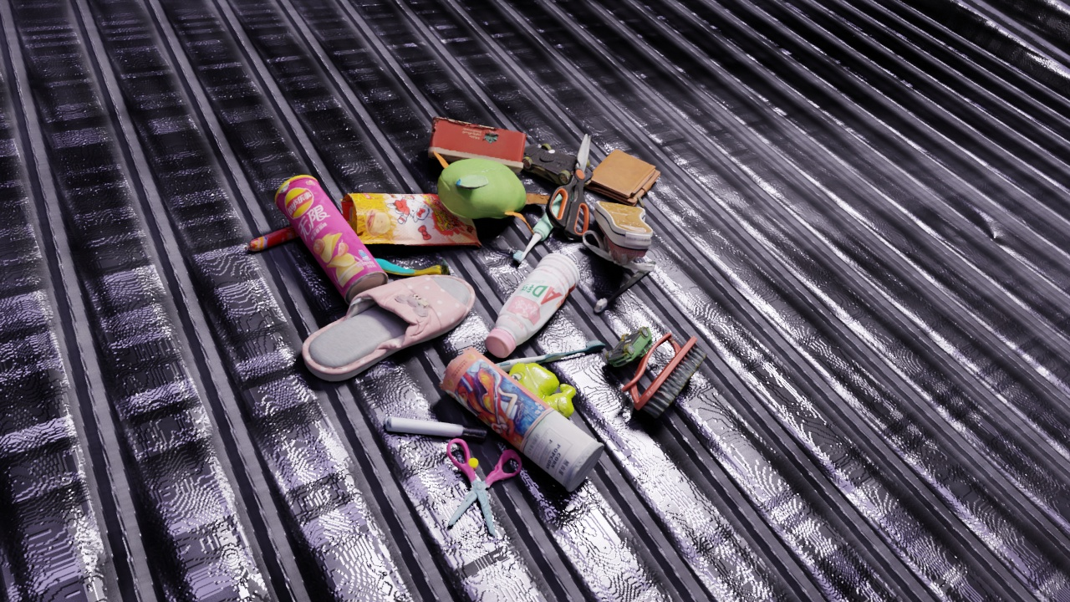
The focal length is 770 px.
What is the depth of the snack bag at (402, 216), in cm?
121.7
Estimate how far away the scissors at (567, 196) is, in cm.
134.7
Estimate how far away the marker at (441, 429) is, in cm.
95.8
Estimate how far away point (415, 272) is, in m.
1.138
